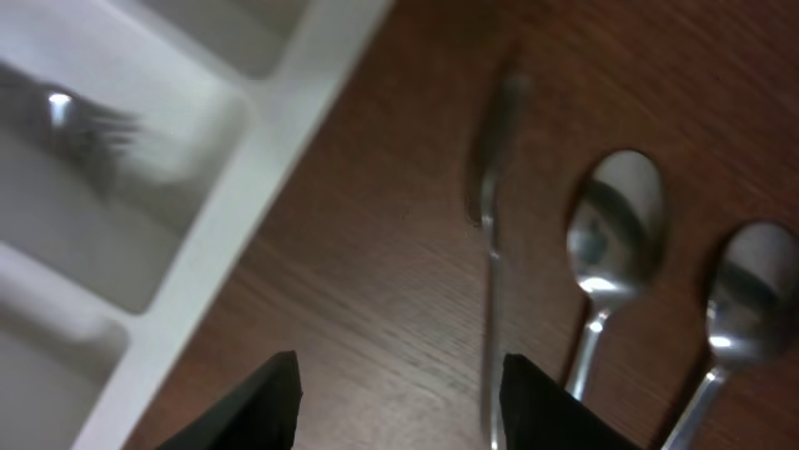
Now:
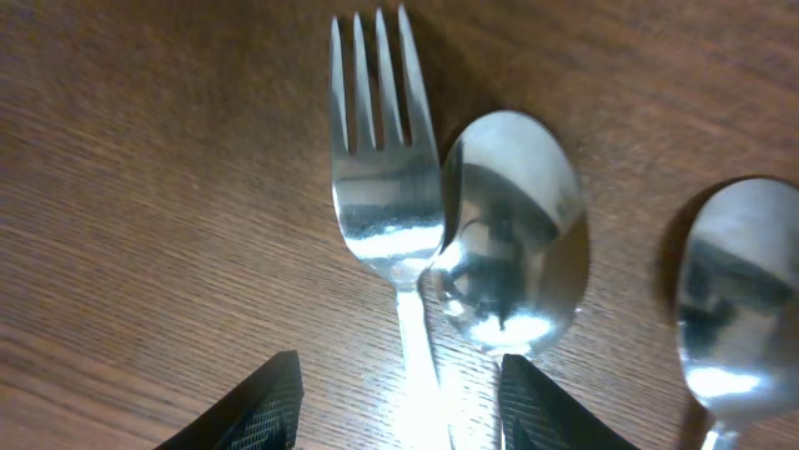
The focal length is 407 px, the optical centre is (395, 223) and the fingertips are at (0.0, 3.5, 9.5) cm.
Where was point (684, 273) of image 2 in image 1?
[719, 270]
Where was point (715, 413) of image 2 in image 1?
[718, 358]
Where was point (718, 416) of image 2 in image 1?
[719, 361]
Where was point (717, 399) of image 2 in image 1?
[721, 350]
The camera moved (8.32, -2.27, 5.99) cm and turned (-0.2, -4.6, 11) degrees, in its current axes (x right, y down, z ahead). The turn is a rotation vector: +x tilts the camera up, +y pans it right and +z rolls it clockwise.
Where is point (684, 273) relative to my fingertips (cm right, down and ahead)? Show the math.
Same point in image 1: (719, 270)
Lens distortion: small
Without the rotation = (719, 270) rotated by (0.2, 4.6, -11) degrees = (779, 201)
Disparity in x = 779 - 684 = 95 px
Pixels from centre = 779 - 395 = 384 px
Depth = (focal length * move right - pixels from centre * move ahead) / disparity = (407 * 8.32 - 384 * 5.99) / 95 = (3386.24 - 2300.16) / 95 = 1086.08 / 95 = 11.4 cm
Right of the camera = (x - centre x) * depth / focal length = (684 - 395) * 11.4 / 407 = 8.1 cm
Down from the camera = (y - centre y) * depth / focal length = (273 - 223) * 11.4 / 407 = 1.4 cm
Offset = (right, down, depth) - fingertips = (8.1, 1.4, 11.4) - (0.0, 3.5, 9.5) = (8.1, -2.1, 1.9) cm
Would the fingertips close on that exact spot? no
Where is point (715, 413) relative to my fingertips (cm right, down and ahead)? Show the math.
Same point in image 1: (718, 358)
Lens distortion: small
Without the rotation = (718, 358) rotated by (0.2, 4.6, -11) degrees = (796, 294)
Disparity in y = 294 - 413 = -119 px
Pixels from centre = 294 - 223 = 71 px
Depth = (focal length * move down - pixels from centre * move ahead) / disparity = (407 * (-2.27) - 71 * 5.99) / (-119) = (-923.89 - 425.29) / (-119) = -1349.18 / (-119) = 11.3 cm
Right of the camera = (x - centre x) * depth / focal length = (715 - 395) * 11.3 / 407 = 8.9 cm
Down from the camera = (y - centre y) * depth / focal length = (413 - 223) * 11.3 / 407 = 5.3 cm
Offset = (right, down, depth) - fingertips = (8.9, 5.3, 11.3) - (0.0, 3.5, 9.5) = (8.9, 1.8, 1.8) cm
Would the fingertips close on that exact spot? no
